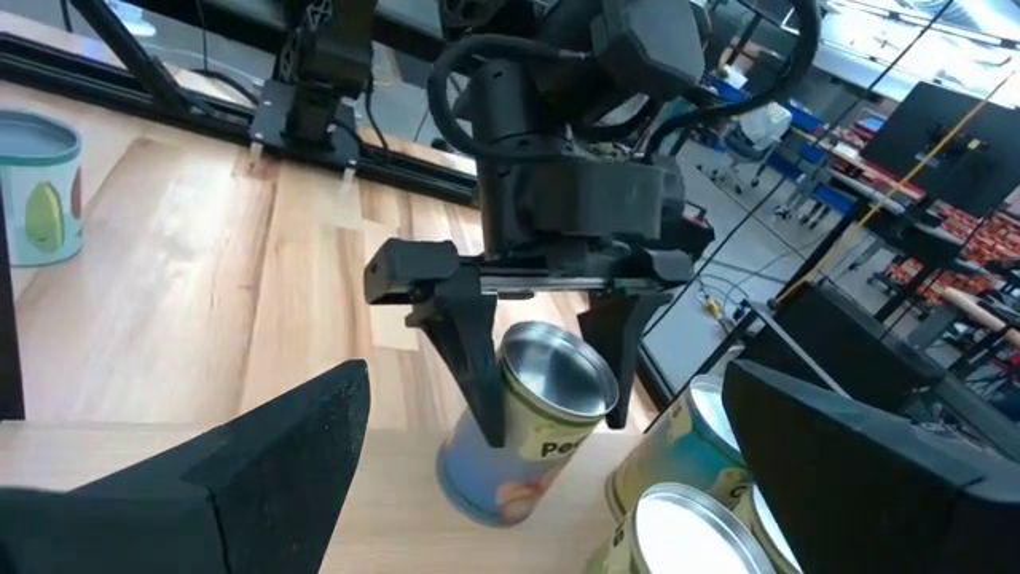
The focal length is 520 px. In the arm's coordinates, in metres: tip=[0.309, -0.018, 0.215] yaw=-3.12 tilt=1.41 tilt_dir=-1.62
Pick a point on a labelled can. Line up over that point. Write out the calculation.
Labelled can: pixel (561, 389)
Where the gripper would land: below the image
Error right in the image ≈ 0.057 m
Error up in the image ≈ 0.114 m
Image right, in the arm's axes = (cos(yaw), sin(yaw)) = (cos(-3.12), sin(-3.12)) = (-1.000, -0.022)
Image up, in the arm's axes = (-sin(yaw), cos(yaw)) = (0.022, -1.000)
Move = error right × image right + error up × image up = 0.057 × (-1.000, -0.022) + 0.114 × (0.022, -1.000) = (-0.054, -0.115) m
Goal = tip + move = (0.309, -0.018) + (-0.054, -0.115) = (0.255, -0.133) m
Distance to move = √((-0.054)² + (-0.115)²) = 0.127 m
Lined up to begin with (within 0.02 m)? 0.127 ≥ 0.02, so no
